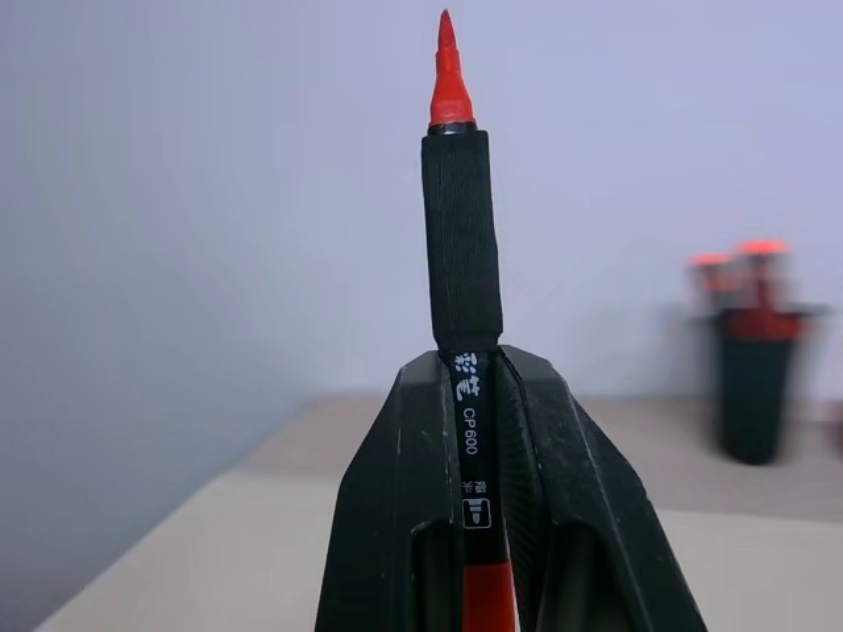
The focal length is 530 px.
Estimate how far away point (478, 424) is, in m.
0.093
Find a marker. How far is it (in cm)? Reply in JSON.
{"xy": [466, 312], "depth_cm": 9.6}
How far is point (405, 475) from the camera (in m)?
0.064
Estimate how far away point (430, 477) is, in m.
0.063
